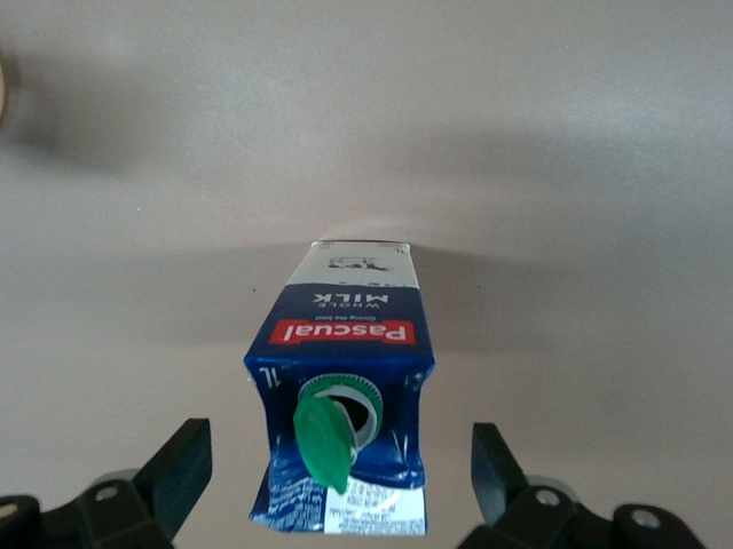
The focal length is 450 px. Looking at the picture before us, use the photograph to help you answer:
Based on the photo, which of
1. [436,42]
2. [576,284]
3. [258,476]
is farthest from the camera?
[258,476]

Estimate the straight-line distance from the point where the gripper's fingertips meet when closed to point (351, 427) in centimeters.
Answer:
2.4

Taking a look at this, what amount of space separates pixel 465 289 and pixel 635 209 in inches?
5.36

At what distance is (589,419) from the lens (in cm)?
37.7

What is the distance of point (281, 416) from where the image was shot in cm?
15.7

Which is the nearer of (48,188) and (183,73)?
(183,73)

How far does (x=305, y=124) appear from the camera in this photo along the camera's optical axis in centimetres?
30.9

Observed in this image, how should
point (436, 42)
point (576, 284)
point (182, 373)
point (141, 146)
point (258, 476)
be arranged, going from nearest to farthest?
point (436, 42)
point (141, 146)
point (576, 284)
point (182, 373)
point (258, 476)

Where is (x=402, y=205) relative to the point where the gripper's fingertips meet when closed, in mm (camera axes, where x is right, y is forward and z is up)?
(34, 161, 117)

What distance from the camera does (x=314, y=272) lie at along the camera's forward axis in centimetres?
24.8

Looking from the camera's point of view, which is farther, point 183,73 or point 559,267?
point 559,267

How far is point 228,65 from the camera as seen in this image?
0.299 meters

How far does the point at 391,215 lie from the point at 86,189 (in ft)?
0.741

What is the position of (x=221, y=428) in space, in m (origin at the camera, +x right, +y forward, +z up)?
(-0.129, 0.385, -0.130)

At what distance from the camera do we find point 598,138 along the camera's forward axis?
30.9 centimetres

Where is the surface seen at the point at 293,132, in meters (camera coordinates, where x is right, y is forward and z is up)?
(-0.054, 0.311, 0.104)

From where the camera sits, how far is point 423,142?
31.2 cm

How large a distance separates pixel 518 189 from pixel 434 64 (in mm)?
105

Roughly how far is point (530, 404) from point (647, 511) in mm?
292

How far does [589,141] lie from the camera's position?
310 millimetres

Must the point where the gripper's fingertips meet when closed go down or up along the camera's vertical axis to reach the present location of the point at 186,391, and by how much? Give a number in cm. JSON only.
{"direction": "down", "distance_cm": 3.3}

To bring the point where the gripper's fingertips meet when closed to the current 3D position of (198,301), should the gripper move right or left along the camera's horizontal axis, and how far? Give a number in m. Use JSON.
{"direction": "left", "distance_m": 0.125}

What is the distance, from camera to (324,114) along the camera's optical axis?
1.008ft

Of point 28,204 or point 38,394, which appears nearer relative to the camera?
point 28,204

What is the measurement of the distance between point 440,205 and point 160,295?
22.8cm

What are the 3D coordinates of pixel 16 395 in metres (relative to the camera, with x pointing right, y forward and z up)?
(-0.304, 0.379, -0.100)

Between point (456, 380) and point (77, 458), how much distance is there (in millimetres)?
346
